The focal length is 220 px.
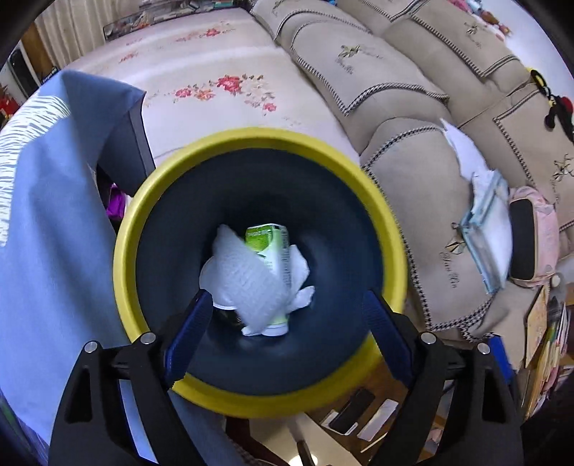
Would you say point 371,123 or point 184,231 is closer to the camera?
point 184,231

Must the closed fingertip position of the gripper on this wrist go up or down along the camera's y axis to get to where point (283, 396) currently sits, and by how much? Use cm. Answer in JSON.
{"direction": "down", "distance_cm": 8.6}

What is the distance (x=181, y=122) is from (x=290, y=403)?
909mm

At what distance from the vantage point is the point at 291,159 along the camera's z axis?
20.0cm

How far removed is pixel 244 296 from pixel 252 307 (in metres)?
0.017

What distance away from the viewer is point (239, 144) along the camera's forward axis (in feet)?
0.569

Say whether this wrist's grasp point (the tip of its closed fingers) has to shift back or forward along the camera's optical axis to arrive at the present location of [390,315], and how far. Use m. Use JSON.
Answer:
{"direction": "back", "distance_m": 0.047}

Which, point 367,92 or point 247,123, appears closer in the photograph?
point 367,92

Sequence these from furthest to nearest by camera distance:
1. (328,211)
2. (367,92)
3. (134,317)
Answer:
(367,92)
(328,211)
(134,317)

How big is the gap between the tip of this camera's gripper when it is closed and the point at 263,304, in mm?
158

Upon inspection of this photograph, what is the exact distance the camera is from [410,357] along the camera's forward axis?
2.40 inches

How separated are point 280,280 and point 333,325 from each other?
0.292 ft

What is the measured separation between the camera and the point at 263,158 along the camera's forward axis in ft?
0.650

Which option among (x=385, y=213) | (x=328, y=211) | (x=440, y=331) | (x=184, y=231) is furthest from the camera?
(x=440, y=331)

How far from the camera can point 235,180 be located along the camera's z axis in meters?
0.219

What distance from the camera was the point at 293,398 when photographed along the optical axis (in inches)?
5.21

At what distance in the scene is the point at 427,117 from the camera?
0.609m

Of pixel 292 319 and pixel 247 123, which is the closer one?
pixel 292 319

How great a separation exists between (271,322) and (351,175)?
209 millimetres

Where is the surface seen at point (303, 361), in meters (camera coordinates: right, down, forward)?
(0.018, 0.127, 0.198)

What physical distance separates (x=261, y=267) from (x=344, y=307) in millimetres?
115

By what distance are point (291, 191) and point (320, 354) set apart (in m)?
0.179

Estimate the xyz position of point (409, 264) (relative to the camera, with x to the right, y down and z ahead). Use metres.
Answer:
(0.401, 0.091, 0.630)

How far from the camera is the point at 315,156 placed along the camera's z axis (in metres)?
0.190

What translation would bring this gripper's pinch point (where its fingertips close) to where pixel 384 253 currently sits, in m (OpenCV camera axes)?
(0.091, -0.019, 0.056)

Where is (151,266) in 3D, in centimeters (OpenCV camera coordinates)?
(-11.6, 2.6, 16.6)

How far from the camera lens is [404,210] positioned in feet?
1.978
